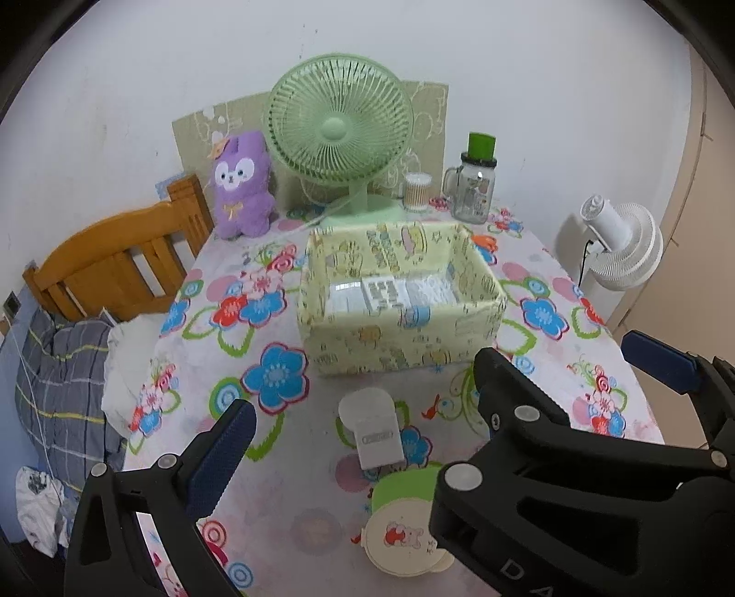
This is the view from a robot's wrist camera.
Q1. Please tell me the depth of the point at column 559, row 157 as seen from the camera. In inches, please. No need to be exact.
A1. ~22 in

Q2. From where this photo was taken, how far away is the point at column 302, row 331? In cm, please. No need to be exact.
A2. ~24 cm

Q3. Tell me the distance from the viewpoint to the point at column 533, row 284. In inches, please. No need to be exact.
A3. ~16 in

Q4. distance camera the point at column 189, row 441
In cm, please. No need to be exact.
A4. ~25 cm

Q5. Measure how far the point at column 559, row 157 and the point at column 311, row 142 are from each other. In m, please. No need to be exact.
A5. ~0.67 m

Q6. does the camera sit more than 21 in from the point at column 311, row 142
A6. nope

